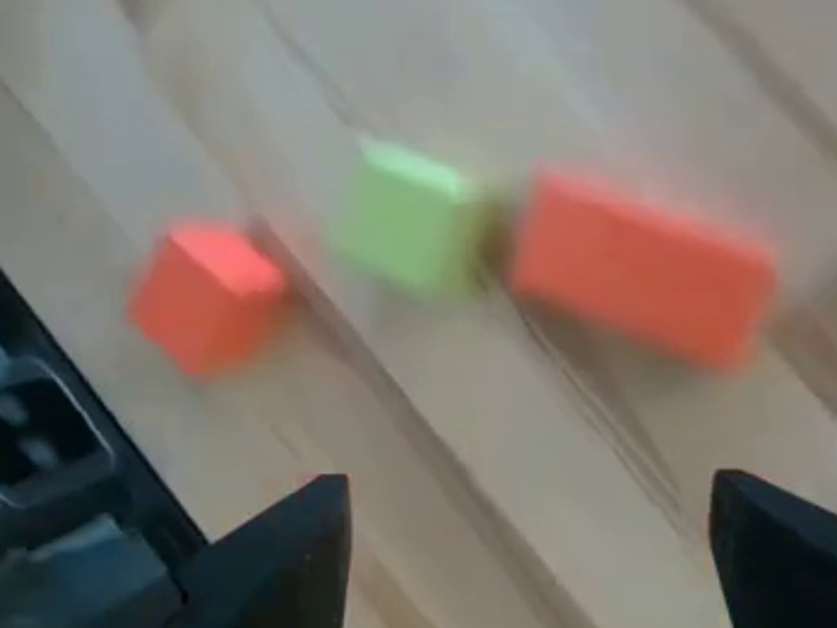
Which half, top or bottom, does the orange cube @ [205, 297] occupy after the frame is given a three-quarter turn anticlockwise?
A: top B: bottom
A
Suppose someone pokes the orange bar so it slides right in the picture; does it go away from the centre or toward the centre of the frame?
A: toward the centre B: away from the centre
B
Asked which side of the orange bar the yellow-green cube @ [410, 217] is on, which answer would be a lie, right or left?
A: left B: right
B
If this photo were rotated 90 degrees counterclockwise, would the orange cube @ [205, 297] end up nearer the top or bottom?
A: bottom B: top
A
